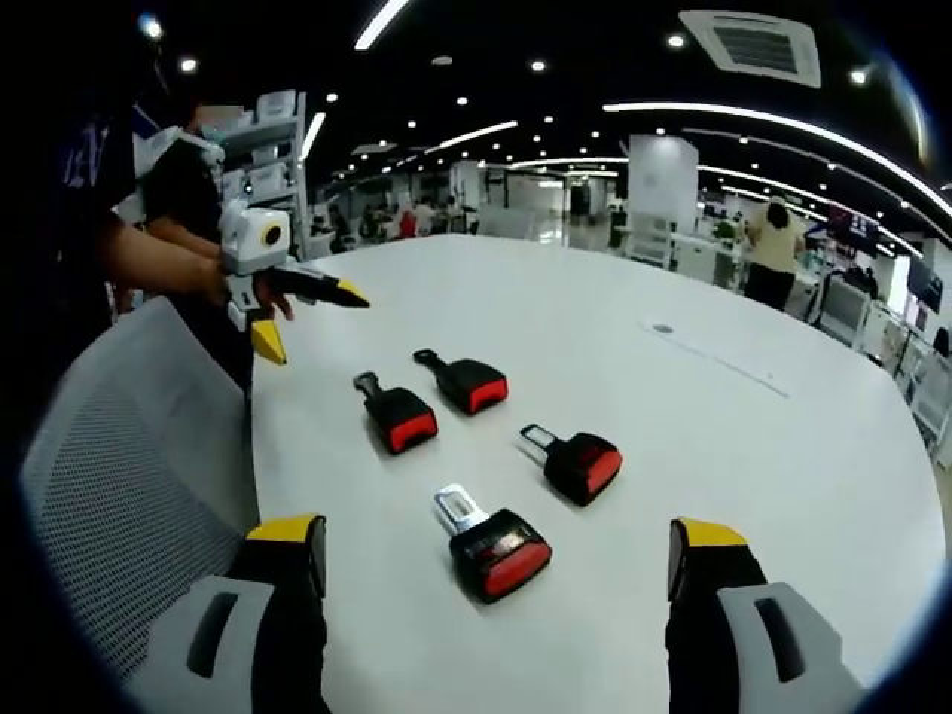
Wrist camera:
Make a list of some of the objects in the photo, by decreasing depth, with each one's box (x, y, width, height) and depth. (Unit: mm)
1. white pillar: [449, 161, 34, 47]; 5476 mm
2. white pillar: [588, 177, 19, 39]; 5201 mm
3. white pillar: [628, 135, 71, 97]; 3947 mm
4. gray mesh chair: [623, 213, 49, 56]; 2934 mm
5. black red seatbelt buckle: [414, 348, 95, 67]; 303 mm
6. black red seatbelt buckle: [353, 372, 86, 83]; 260 mm
7. black red seatbelt buckle: [521, 424, 102, 82]; 214 mm
8. black red seatbelt buckle: [434, 485, 118, 119]; 156 mm

